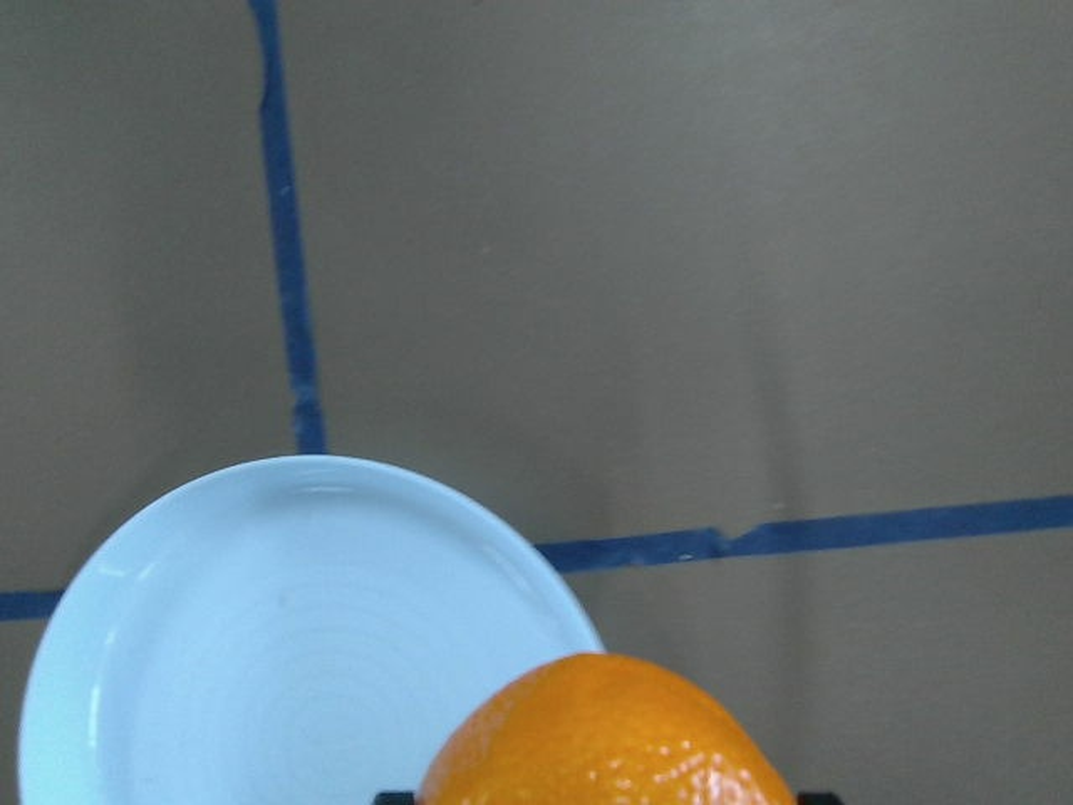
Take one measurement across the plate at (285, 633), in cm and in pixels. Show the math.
Real span ≈ 17.7 cm
Edge pixels: (46, 630), (594, 630)
Apparent span = 594 - 46 = 548 px
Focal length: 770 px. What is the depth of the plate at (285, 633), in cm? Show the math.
Depth = focal length · real span / apparent span = 770 · 17.7 / 548 = 24.9 cm
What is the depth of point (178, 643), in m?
0.26
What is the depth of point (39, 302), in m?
0.27
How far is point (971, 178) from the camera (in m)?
0.24
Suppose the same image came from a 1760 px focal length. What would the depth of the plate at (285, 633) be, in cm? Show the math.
Depth = focal length · real span / apparent span = 1760 · 17.7 / 548 = 56.8 cm
